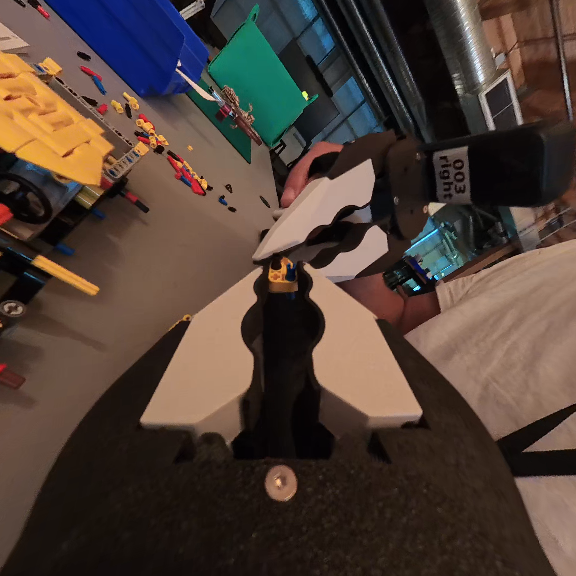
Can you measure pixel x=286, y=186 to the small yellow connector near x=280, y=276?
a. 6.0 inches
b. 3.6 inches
b.

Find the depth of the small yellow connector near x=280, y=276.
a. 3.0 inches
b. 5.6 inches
b.

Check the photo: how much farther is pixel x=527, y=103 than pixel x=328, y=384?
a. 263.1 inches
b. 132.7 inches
b.

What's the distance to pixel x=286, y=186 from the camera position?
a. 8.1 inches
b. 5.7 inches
a.

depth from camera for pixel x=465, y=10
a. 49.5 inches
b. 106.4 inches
b.

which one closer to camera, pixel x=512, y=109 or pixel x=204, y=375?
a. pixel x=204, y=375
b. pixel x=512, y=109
a.

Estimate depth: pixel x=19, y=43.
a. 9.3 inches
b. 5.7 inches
a.

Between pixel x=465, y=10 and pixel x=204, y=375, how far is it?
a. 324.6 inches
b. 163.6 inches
b.

